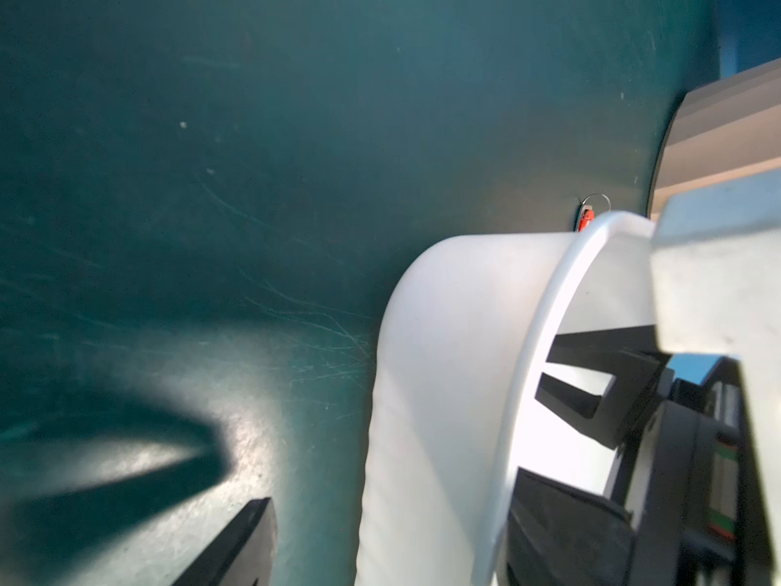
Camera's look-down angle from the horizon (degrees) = 46°
